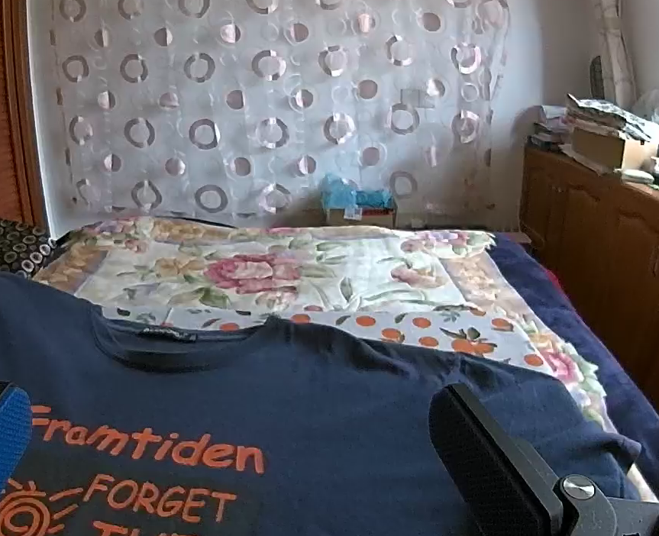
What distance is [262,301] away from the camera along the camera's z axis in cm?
105.5

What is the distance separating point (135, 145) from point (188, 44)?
1.771 ft

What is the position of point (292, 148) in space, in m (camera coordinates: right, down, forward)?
(-0.155, -0.534, 2.080)

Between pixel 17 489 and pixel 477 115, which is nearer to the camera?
pixel 17 489

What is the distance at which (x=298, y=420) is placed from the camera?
1.137ft

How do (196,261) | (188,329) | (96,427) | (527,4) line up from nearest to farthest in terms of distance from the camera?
(96,427), (188,329), (196,261), (527,4)

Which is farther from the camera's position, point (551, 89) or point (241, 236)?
point (551, 89)

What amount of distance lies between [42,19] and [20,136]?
3.626ft

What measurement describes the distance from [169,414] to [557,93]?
2328 mm

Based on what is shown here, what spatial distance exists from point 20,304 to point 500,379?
453 millimetres

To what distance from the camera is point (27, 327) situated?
371 millimetres

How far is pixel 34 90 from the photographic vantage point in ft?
6.216

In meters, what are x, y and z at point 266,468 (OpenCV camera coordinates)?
(-0.038, 0.135, 0.298)

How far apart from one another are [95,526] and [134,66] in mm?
2122

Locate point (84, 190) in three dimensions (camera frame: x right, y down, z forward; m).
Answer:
(-1.204, -0.387, 2.108)

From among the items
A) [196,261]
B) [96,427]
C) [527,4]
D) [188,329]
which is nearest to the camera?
[96,427]

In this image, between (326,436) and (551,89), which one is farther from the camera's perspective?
(551,89)

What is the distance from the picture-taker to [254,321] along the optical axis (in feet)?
1.589

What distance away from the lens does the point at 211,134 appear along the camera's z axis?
2.037 m

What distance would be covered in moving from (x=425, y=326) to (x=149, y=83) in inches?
75.83

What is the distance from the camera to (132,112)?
197.8cm

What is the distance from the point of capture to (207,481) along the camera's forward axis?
281 mm

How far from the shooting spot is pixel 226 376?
38.8cm
